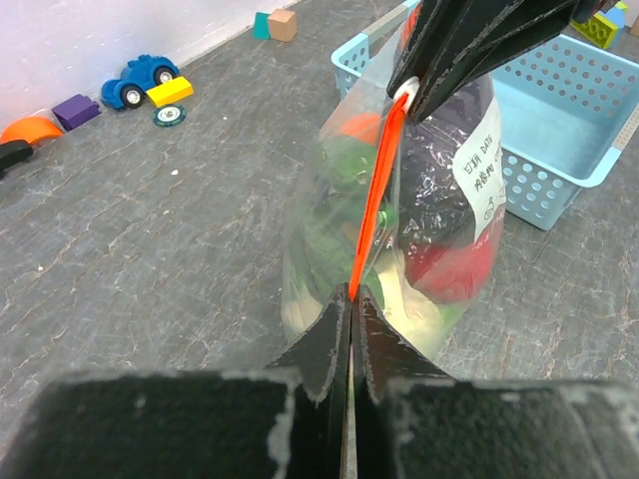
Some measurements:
Q: What distance separates the point at column 416, row 226 from the camera?
A: 19.4 inches B: 12.6 inches C: 5.3 inches D: 8.1 inches
A: D
Q: Now determine: the point at column 516, row 90 or the point at column 571, row 193, which is farther from the camera?
A: the point at column 516, row 90 B: the point at column 571, row 193
A: A
Q: How much farther from the viewer is the point at column 17, row 335 than the point at column 371, row 314?
A: 11.0 inches B: 20.8 inches C: 39.5 inches
A: A
Q: Check which of the point at column 451, row 397 and the point at column 614, row 145 is farther from the camera.
A: the point at column 614, row 145 B: the point at column 451, row 397
A: A
